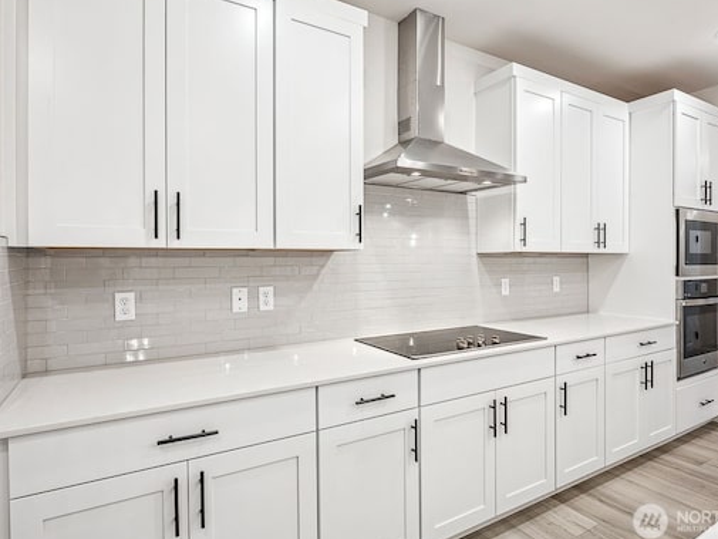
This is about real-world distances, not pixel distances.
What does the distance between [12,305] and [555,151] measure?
297cm

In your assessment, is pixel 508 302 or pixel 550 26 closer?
pixel 550 26

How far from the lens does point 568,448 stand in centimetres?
247

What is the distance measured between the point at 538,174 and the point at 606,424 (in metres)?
1.58

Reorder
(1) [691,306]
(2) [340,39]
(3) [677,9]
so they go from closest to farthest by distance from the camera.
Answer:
(2) [340,39], (3) [677,9], (1) [691,306]

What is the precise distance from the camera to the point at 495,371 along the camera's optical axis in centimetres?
214

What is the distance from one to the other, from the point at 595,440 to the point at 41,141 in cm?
305

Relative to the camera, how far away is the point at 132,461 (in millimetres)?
1315

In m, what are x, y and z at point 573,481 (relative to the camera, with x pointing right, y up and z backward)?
(1.20, -1.19, -2.50)

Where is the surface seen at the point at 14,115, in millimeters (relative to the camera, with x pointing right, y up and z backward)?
(-1117, 499, -1393)

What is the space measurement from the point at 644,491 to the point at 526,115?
7.64 ft

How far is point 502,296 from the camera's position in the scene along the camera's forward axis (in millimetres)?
3093

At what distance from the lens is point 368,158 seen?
2.53 metres

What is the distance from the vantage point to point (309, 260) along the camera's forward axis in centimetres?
231

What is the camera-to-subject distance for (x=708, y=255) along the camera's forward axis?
3.37 metres

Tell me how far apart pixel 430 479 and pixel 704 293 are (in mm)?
2787

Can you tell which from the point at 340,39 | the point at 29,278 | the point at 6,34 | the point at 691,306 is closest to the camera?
the point at 6,34

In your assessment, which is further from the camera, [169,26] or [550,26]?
[550,26]

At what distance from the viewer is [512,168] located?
2686 mm

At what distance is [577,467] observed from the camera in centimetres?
251

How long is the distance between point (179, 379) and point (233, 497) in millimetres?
454

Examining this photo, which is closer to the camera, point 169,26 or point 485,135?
point 169,26

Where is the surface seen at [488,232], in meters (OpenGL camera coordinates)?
(0.84, 0.24, -2.86)
